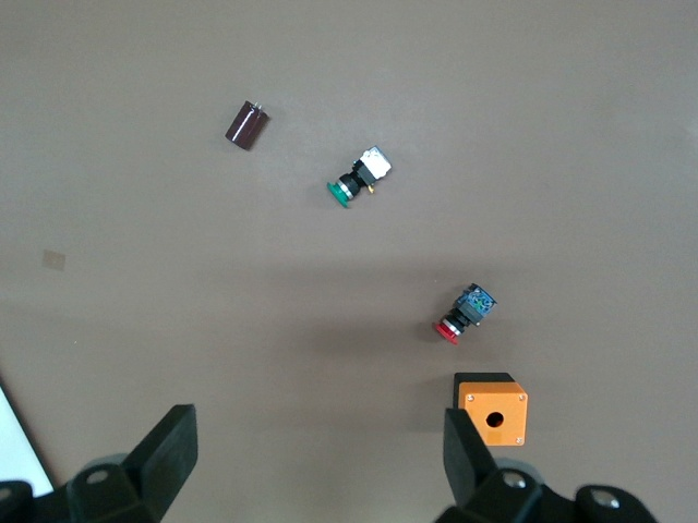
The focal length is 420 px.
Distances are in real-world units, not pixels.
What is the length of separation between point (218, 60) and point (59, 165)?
0.248m

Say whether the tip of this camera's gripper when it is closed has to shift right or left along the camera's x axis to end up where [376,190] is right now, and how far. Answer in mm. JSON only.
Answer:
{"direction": "right", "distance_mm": 43}

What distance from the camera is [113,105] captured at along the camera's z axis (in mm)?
527

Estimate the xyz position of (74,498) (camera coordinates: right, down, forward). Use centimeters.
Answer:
(-6.6, 5.6, 10.0)

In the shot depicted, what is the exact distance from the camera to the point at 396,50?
51.1cm

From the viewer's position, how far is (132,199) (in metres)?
0.546

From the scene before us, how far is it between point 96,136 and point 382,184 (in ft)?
1.214

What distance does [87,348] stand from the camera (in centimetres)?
58.1

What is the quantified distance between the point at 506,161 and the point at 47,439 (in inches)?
29.40

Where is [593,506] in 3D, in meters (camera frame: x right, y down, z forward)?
(0.054, 0.055, 0.094)

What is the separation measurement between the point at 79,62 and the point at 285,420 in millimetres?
536

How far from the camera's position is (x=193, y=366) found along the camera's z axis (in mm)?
583

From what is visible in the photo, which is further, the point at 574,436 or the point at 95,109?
the point at 574,436

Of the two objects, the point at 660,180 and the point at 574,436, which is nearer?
the point at 660,180

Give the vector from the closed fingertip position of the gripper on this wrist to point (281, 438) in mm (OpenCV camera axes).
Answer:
(-89, 190, 435)

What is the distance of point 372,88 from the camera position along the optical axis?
0.518 m

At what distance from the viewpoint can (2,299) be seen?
572mm

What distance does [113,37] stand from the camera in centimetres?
51.4

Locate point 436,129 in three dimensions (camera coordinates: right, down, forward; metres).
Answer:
(0.106, -0.167, 0.525)

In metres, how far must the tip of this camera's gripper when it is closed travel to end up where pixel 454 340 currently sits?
0.405

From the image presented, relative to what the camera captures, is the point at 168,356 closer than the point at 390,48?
No

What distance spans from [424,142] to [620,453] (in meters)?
0.516

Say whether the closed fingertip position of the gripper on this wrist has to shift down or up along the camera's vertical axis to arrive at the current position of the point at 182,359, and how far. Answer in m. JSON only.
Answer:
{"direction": "down", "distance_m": 0.073}

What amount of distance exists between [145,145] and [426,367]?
0.471 meters

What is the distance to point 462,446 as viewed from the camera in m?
0.121
